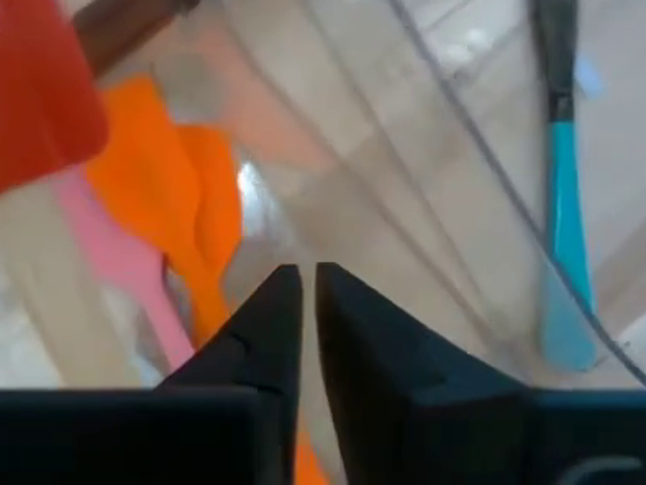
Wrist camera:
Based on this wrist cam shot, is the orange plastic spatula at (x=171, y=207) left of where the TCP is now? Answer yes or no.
Yes.
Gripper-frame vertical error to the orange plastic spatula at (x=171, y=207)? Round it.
You'd move 2 cm down.
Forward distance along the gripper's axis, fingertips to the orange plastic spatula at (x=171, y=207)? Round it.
Close to 10 cm.
